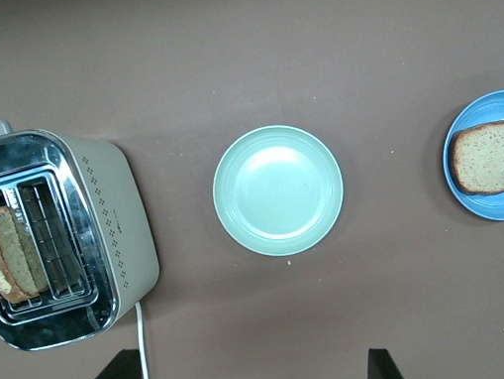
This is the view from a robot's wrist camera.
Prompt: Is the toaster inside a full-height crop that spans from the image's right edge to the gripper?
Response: no

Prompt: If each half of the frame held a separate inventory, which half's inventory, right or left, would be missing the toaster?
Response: right

